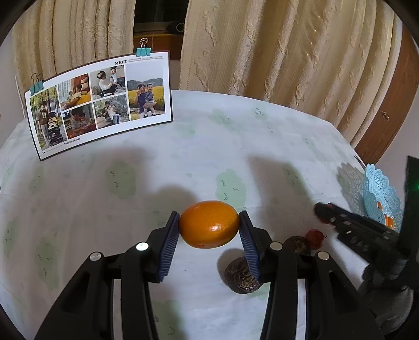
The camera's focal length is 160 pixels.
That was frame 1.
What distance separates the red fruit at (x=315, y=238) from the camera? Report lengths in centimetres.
The depth is 16 cm.
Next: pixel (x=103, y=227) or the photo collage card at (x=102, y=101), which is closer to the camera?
pixel (x=103, y=227)
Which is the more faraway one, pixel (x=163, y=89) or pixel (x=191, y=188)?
Pixel (x=163, y=89) is farther.
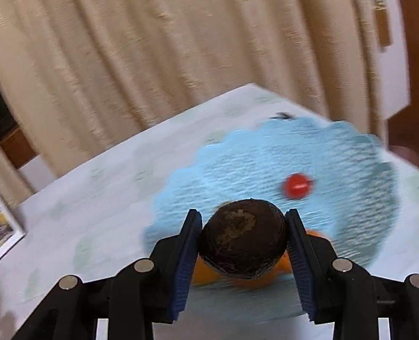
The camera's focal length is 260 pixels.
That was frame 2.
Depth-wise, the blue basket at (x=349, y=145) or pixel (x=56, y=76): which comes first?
That would be the blue basket at (x=349, y=145).
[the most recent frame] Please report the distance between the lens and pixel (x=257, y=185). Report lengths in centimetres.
Estimated at 28 cm.
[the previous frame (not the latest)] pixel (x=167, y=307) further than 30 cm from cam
no
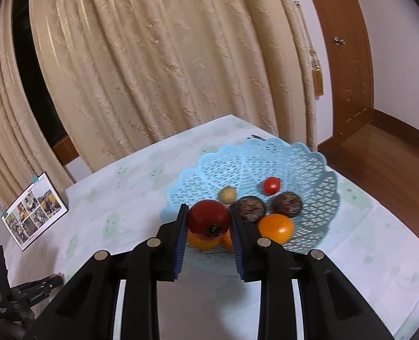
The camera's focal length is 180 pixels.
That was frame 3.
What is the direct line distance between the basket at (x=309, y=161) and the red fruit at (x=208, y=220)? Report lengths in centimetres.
18 cm or so.
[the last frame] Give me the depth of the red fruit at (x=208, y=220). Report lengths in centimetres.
It's 10 cm away.
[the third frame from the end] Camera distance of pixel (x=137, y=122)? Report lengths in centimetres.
Roughly 27 cm from the viewpoint.
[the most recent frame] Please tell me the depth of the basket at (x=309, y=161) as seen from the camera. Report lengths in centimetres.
21 cm or so.
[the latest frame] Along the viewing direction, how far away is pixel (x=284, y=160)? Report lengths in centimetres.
Maybe 25 cm.
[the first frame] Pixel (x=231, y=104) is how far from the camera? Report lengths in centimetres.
Estimated at 38 cm.
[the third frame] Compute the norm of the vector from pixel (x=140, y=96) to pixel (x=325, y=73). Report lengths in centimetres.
That's roughly 120 cm.
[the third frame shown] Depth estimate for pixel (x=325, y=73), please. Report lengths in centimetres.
Roughly 92 cm.
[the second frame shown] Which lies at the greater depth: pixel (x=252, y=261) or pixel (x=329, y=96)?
The more distant is pixel (x=329, y=96).
